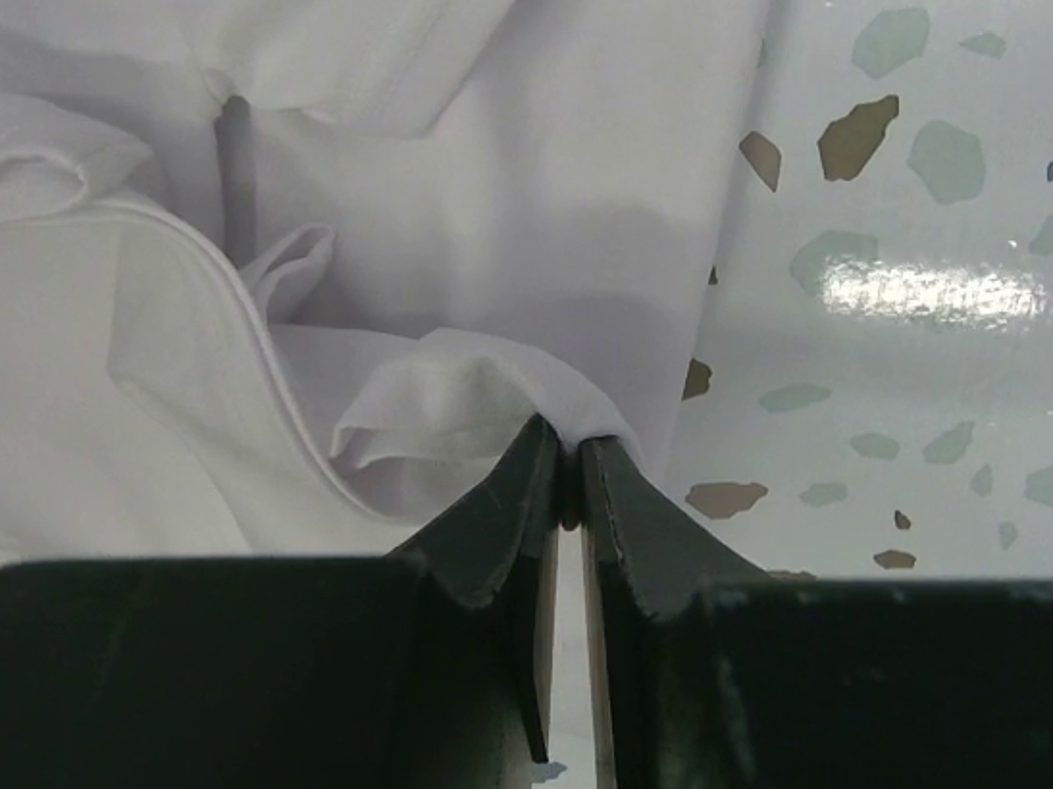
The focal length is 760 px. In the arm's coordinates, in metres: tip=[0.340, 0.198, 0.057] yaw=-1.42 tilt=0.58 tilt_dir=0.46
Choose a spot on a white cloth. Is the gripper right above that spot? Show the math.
White cloth: pixel (480, 149)
Going straight down, the gripper lands at: (599, 370)
Gap right in the picture ≈ -0.025 m
Gap up in the picture ≈ 0.052 m
Picture right, in the arm's axes = (cos(yaw), sin(yaw)) = (cos(-1.42), sin(-1.42)) = (0.150, -0.989)
Picture up, in the arm's axes = (-sin(yaw), cos(yaw)) = (0.989, 0.150)
Move = gap right * picture right + gap up * picture up = -0.025 * (0.150, -0.989) + 0.052 * (0.989, 0.150) = (0.048, 0.033) m
New position = tip + move = (0.340, 0.198) + (0.048, 0.033) = (0.388, 0.231) m
Length of the move = sqrt(0.048^2 + 0.033^2) = 0.058 m
Lined up (within 0.02 m)? 0.058 >= 0.02, so no
